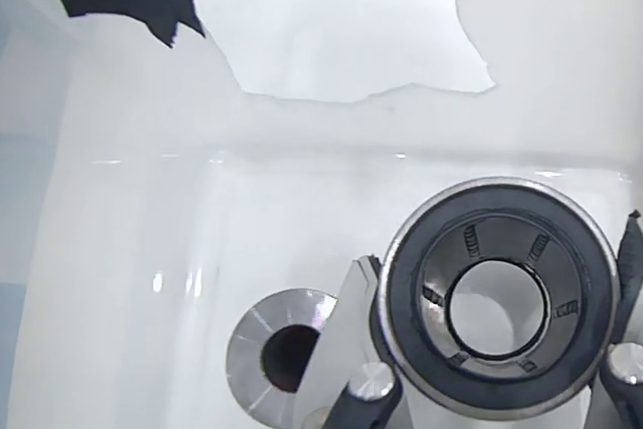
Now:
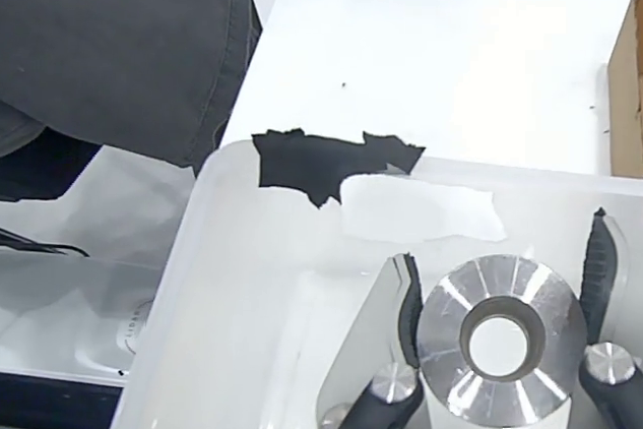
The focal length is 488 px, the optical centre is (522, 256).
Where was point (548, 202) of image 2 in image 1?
[556, 11]
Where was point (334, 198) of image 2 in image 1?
[188, 25]
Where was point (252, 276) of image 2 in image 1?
[128, 162]
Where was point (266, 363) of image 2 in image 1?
[178, 282]
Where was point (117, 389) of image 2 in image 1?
hidden
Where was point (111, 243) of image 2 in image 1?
hidden
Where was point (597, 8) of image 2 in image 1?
out of view
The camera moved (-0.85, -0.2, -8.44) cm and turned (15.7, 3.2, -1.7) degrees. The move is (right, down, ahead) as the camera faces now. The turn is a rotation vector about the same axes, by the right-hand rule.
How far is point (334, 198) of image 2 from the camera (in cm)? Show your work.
Same point in image 1: (188, 25)
Lens distortion: too large to triangulate
Depth ≈ 21.3 cm
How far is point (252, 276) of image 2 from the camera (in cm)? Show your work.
Same point in image 1: (128, 162)
Lens distortion: too large to triangulate
Depth ≈ 24.2 cm
